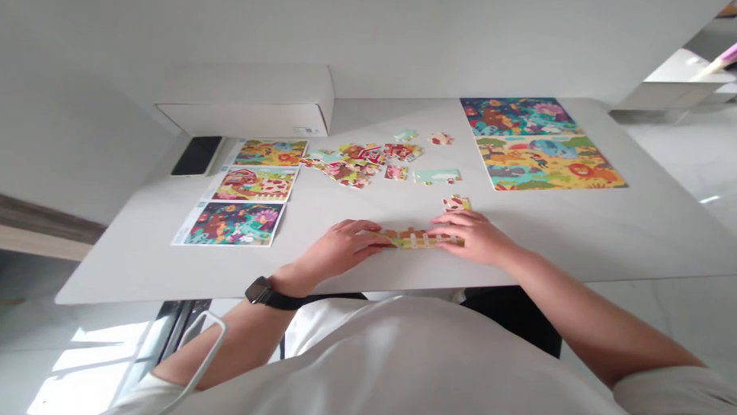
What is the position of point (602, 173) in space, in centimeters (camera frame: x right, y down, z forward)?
(57.1, -10.8, 55.1)

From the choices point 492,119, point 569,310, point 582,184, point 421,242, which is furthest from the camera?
point 492,119

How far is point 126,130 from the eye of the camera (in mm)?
775

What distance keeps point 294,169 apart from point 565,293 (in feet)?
1.949

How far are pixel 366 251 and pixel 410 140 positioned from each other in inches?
16.16

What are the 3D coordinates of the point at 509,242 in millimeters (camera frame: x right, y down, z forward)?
(228, 75, 389)

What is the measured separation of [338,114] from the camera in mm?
712

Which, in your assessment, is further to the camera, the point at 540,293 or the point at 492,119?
the point at 492,119

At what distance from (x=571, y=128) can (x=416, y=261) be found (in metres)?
0.683

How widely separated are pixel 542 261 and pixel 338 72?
0.752 metres

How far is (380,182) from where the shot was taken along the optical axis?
571 mm

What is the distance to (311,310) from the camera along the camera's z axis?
584 mm

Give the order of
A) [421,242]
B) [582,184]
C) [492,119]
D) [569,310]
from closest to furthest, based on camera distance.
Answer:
[569,310], [421,242], [582,184], [492,119]

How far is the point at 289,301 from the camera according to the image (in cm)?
37.3

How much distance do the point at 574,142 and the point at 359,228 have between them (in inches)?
25.96

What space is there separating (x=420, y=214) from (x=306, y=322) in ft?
1.222

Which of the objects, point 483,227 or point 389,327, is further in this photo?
point 483,227

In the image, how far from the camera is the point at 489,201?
1.729ft

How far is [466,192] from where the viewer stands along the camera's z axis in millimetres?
541

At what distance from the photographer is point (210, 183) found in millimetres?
602

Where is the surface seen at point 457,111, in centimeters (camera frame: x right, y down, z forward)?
(26.8, -38.1, 70.8)

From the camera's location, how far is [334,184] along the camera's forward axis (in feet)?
1.886

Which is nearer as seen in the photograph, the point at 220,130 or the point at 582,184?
the point at 582,184
